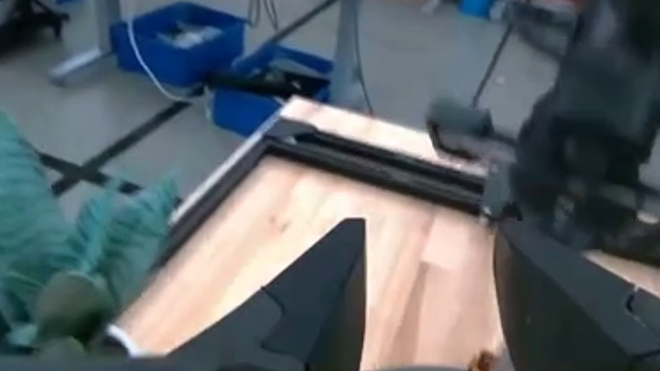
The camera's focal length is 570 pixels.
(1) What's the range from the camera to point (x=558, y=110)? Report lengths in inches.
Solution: Approximately 11.6 inches.
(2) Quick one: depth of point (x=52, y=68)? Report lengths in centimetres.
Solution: That's 277.3 centimetres.
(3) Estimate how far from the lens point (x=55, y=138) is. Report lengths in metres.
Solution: Approximately 2.301 metres.
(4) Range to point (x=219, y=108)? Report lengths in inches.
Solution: 96.4 inches or so.
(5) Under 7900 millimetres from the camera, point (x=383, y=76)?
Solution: yes
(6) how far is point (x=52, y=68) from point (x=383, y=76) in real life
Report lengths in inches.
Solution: I'd say 65.4 inches.
